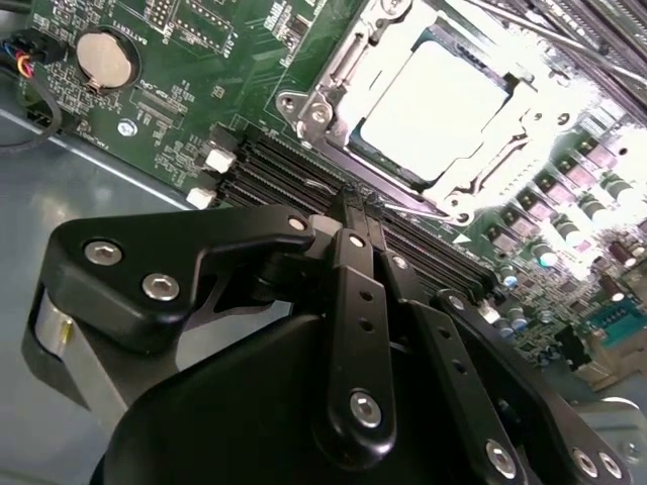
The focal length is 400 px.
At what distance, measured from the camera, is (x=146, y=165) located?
0.586 ft

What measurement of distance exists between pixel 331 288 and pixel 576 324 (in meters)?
0.192

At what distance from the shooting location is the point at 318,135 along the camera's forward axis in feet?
0.531

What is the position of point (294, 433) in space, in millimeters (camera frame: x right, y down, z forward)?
(-4, 30, 61)

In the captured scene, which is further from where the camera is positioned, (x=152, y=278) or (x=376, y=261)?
(x=376, y=261)

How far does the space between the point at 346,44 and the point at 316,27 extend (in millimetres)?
13

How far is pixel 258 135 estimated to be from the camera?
163 mm

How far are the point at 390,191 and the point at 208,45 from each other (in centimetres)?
9.4

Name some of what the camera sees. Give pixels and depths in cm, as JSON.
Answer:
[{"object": "green motherboard", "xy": [193, 39], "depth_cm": 14.8}, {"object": "silvery cpu cover", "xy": [342, 75], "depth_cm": 14.7}]

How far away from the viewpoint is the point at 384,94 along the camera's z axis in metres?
0.149

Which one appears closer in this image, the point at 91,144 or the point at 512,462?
the point at 512,462

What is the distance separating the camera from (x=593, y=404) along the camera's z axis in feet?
0.648

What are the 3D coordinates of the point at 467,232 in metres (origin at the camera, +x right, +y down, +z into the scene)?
(0.069, -0.004, 0.190)

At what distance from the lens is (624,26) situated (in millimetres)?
137

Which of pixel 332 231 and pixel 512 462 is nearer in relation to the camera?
pixel 512 462

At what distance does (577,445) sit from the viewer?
3.13 inches

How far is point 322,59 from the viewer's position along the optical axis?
149mm

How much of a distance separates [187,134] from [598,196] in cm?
18.2
